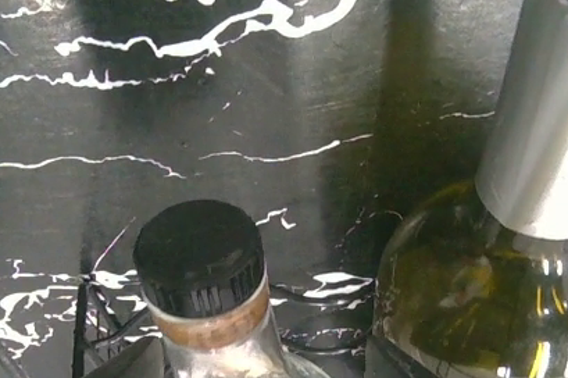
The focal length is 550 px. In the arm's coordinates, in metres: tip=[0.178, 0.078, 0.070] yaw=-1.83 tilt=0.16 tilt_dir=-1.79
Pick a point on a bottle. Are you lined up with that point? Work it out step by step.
Bottle: at (511, 286)
Spot straight below the gripper: (262, 344)
Offset right in the image ≈ 0.061 m
Offset up in the image ≈ 0.022 m
Image right, in the arm's axes = (cos(yaw), sin(yaw)) = (cos(-1.83), sin(-1.83)) = (-0.256, -0.967)
Image up, in the arm's axes = (-sin(yaw), cos(yaw)) = (0.967, -0.256)
Move = offset right · image right + offset up · image up = 0.061 · (-0.256, -0.967) + 0.022 · (0.967, -0.256) = (0.006, -0.065) m
Goal = tip + move = (0.178, 0.078) + (0.006, -0.065) = (0.184, 0.013) m
Distance to move = √(0.006² + (-0.065)²) = 0.065 m
Lined up (within 0.02 m)? 0.065 ≥ 0.02, so no
